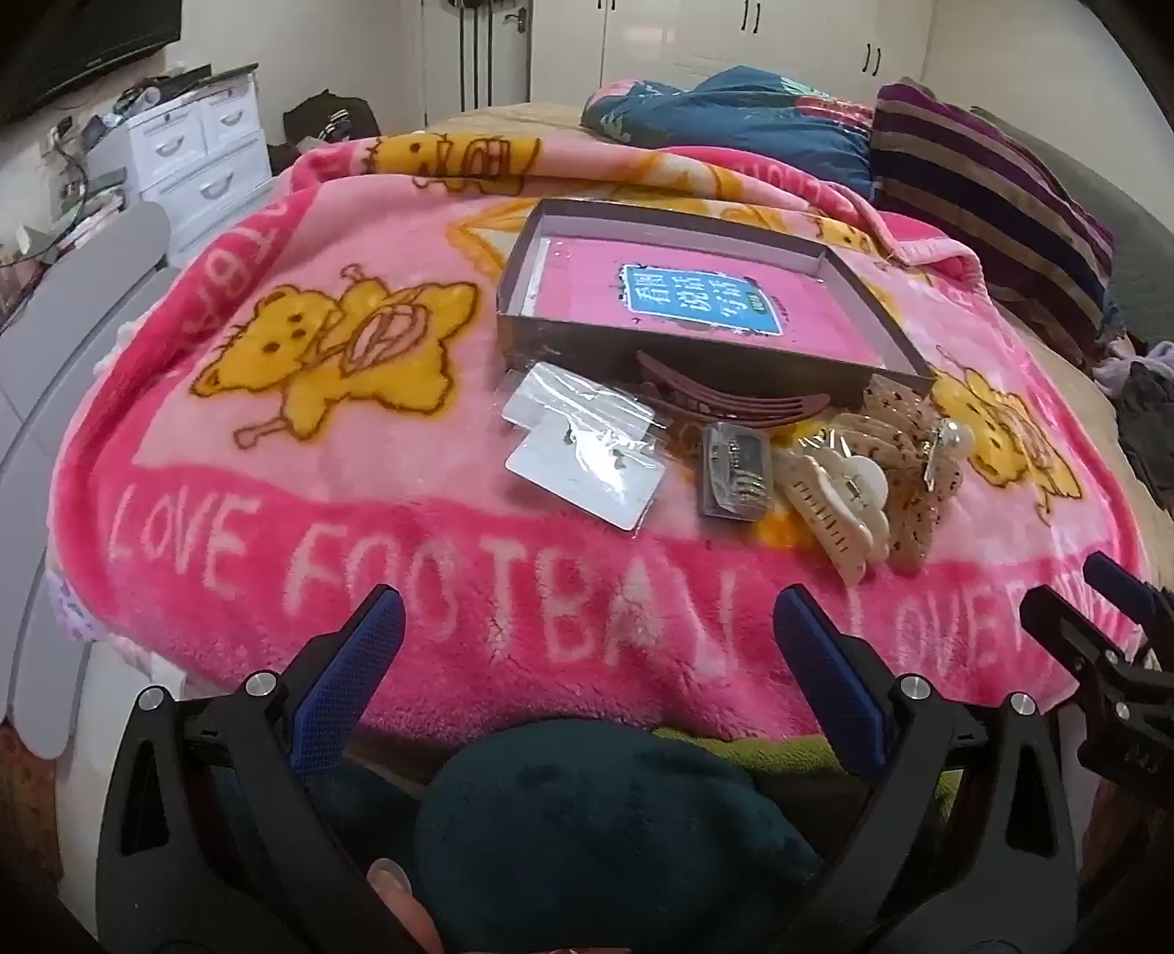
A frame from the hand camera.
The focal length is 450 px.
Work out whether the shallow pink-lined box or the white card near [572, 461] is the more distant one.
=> shallow pink-lined box
